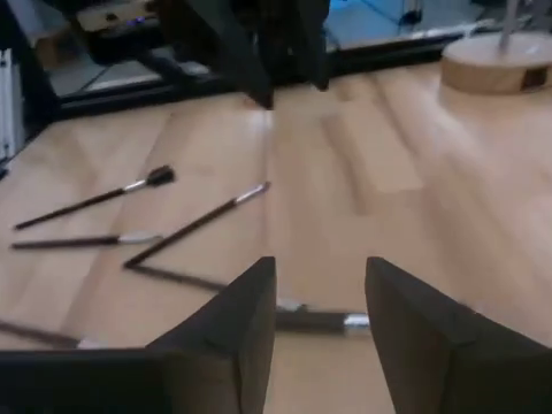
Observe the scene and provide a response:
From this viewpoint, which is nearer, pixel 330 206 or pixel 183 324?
pixel 183 324

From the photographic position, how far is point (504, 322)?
0.649 feet

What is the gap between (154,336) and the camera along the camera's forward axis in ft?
0.753

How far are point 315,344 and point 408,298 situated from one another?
5.61 inches

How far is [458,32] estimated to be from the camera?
570 millimetres

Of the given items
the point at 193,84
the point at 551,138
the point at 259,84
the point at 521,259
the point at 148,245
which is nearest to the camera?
the point at 259,84

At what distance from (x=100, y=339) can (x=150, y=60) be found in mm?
428

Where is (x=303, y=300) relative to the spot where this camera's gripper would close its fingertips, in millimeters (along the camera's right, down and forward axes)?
(3, 40, 124)

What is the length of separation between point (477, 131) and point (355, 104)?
15.1cm

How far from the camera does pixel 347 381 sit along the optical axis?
0.614 ft

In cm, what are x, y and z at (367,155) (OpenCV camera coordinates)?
(8.9, -5.0, 35.9)

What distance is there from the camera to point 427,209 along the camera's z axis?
0.283 meters

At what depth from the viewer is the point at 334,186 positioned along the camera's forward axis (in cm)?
32.7

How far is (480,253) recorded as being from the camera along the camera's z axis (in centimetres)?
23.9

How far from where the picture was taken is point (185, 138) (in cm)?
45.4

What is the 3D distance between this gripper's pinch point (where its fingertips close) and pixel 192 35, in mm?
150

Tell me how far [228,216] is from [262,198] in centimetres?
3.5

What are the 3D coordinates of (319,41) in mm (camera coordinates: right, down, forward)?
(20, -76, 170)

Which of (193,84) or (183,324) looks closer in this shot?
(183,324)

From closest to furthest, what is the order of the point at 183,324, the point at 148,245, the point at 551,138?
the point at 183,324
the point at 148,245
the point at 551,138

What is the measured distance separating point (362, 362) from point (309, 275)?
0.228 ft

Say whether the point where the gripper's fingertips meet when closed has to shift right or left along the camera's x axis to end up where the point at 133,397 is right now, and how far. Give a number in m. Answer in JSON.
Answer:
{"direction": "left", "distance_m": 0.028}

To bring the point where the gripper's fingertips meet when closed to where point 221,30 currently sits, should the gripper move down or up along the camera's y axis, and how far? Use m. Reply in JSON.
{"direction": "up", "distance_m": 0.099}

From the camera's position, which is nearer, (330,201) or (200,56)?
(200,56)

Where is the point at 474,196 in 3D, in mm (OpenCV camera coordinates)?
(156, -9, 286)

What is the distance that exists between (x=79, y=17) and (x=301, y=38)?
109 millimetres

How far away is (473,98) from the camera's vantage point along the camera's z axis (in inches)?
16.75
